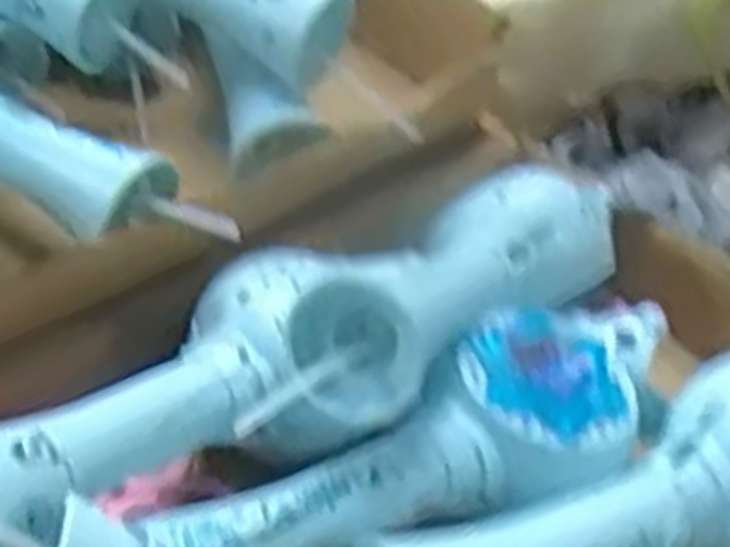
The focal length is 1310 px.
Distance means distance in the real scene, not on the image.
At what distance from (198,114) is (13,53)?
0.09m

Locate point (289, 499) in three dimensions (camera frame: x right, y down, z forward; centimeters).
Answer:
(-2.6, 7.5, 44.8)

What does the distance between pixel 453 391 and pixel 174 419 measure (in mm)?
111

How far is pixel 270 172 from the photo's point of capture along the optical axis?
0.56 metres

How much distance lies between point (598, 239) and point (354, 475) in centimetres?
17.3

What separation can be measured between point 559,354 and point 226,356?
0.13m

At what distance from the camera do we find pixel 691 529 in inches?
19.01

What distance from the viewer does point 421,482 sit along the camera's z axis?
0.47m

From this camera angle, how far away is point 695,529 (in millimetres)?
484

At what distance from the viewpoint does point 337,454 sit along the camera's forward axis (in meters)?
0.48

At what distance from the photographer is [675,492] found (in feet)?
1.59

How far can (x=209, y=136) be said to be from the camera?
0.63 m

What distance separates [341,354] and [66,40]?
0.20 meters

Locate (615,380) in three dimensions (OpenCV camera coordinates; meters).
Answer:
(0.092, 0.039, 0.512)

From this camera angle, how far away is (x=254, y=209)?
0.57 m

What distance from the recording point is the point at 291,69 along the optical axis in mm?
561

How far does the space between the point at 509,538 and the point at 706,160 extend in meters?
0.30

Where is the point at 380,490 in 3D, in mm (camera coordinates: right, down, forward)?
(4, 74, 463)
